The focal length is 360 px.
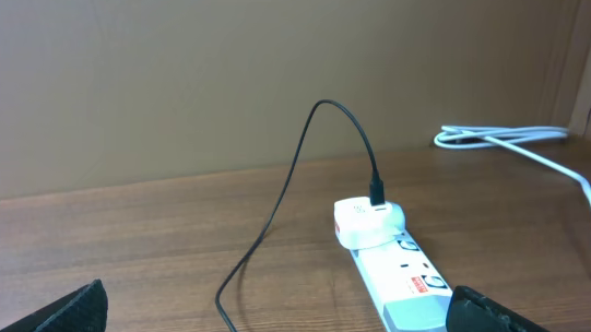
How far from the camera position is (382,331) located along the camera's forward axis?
0.300 metres

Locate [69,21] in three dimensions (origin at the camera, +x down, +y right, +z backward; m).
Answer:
(-0.215, -0.336, -0.509)

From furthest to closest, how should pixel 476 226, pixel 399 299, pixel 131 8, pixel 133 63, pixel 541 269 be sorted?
pixel 133 63 → pixel 131 8 → pixel 476 226 → pixel 541 269 → pixel 399 299

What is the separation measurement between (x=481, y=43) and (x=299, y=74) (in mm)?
295

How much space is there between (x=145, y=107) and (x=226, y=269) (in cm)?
32.9

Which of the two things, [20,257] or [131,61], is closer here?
[20,257]

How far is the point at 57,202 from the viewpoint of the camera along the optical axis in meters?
0.584

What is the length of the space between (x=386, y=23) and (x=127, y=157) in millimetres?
485

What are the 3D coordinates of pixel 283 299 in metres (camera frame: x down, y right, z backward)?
(0.131, -0.012, -0.342)

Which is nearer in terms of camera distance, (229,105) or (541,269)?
(541,269)

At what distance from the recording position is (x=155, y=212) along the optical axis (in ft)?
1.709

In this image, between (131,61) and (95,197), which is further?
(95,197)

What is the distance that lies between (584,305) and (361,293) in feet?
0.609

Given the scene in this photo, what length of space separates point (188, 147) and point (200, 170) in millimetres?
48

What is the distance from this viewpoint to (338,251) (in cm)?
40.2

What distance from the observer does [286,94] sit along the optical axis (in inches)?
23.27

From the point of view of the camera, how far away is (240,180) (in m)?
0.591

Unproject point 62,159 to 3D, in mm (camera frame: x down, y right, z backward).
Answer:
(-11, -408, -597)

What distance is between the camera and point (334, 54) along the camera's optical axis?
57.2 cm

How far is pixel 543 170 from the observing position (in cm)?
52.9

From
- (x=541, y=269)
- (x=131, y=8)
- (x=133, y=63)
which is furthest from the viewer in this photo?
(x=133, y=63)

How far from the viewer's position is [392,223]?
358 mm

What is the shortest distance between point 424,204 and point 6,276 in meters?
0.535
